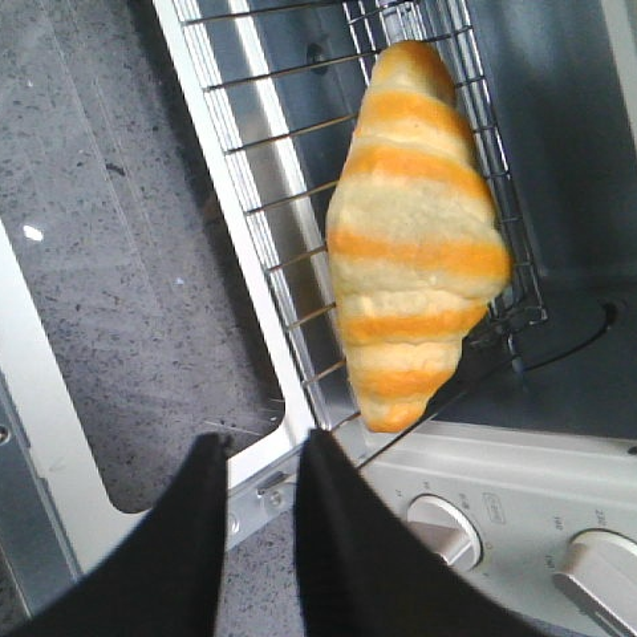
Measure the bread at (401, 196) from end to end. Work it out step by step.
Actual span ~ 13.2 cm
Edge pixels: (373, 70), (444, 382)
Span in pixels = sqrt((444 - 373)**2 + (382 - 70)**2) = 320 px
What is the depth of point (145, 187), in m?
0.297
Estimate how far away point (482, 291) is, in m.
0.243
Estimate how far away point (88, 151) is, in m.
0.281
